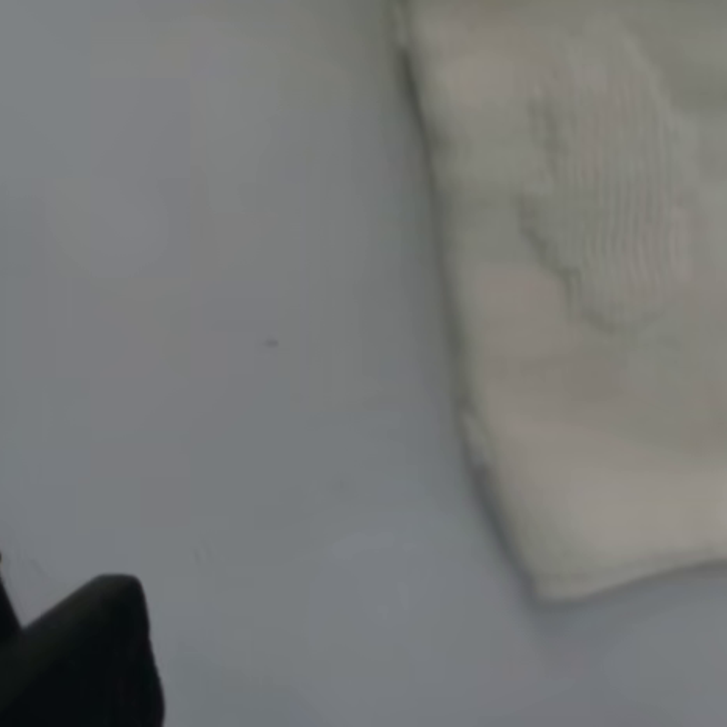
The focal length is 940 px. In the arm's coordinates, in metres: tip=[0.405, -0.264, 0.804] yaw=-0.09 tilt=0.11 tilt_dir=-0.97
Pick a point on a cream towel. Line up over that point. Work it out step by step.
Cream towel: at (713, 181)
Going straight down, the gripper lands at: (483, 349)
Gap right in the image ≈ 0.043 m
Gap up in the image ≈ 0.031 m
Image right, in the arm's axes = (cos(yaw), sin(yaw)) = (cos(-0.09), sin(-0.09)) = (0.996, -0.090)
Image up, in the arm's axes = (-sin(yaw), cos(yaw)) = (0.090, 0.996)
Move = gap right · image right + gap up · image up = 0.043 · (0.996, -0.090) + 0.031 · (0.090, 0.996) = (0.046, 0.027) m
New position = tip + move = (0.405, -0.264) + (0.046, 0.027) = (0.451, -0.237) m
Distance to move = √(0.046² + 0.027²) = 0.053 m
Lined up before moving (within 0.02 m)? 0.053 ≥ 0.02, so no
